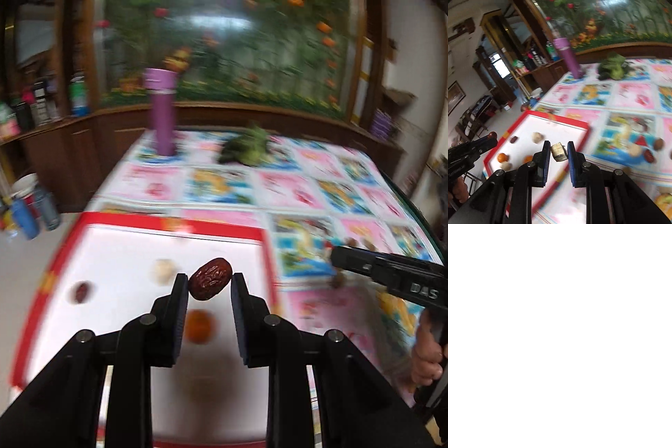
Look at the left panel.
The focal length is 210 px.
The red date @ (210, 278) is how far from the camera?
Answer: Estimated at 11 centimeters.
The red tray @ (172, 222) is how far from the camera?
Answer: Estimated at 27 centimeters.
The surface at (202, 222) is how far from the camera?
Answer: Estimated at 27 centimeters.
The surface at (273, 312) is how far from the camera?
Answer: Estimated at 20 centimeters.
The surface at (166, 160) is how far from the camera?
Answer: Estimated at 47 centimeters.
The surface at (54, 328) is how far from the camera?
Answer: Estimated at 15 centimeters.
